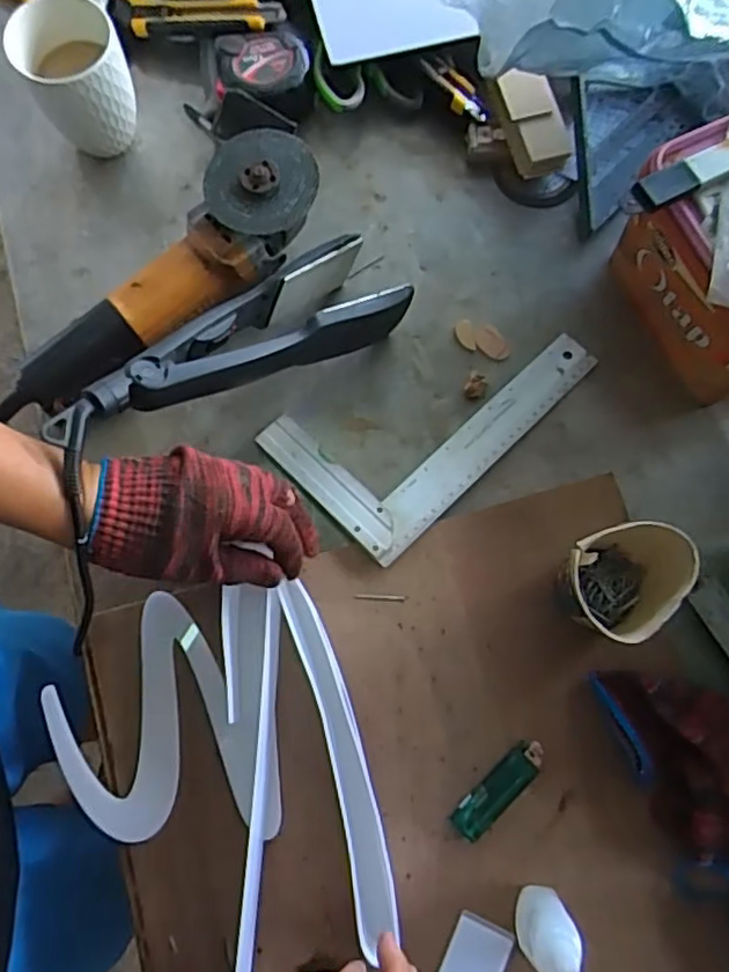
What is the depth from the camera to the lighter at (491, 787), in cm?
49.8
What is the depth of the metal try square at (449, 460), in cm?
56.9
